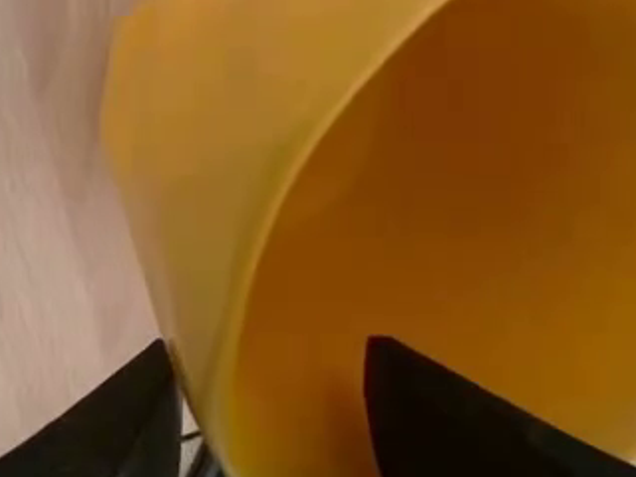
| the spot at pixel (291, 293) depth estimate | 5.5 in. |
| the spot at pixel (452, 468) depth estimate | 3.1 in. |
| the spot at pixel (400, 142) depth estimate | 5.9 in. |
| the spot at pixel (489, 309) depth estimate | 5.5 in. |
